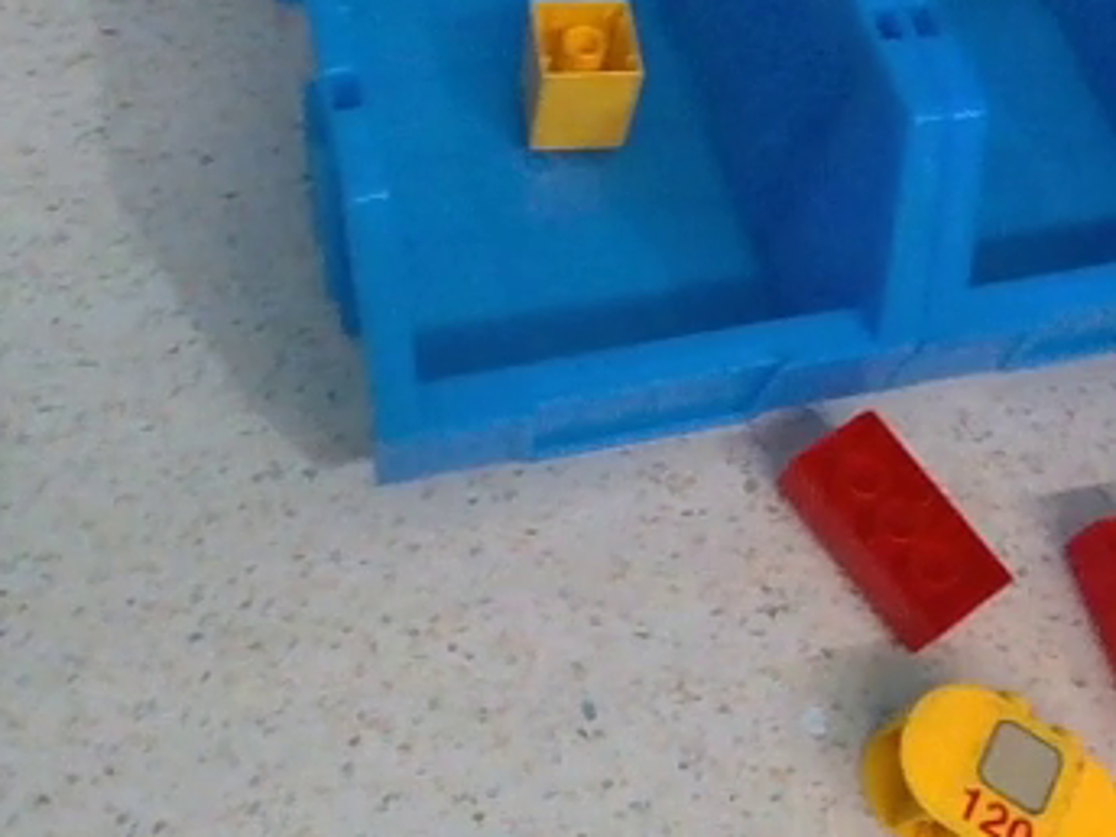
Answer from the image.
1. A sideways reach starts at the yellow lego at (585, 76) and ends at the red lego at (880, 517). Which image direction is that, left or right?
right
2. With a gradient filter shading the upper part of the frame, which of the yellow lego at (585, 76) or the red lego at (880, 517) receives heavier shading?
the yellow lego
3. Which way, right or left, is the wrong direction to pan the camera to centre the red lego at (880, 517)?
left
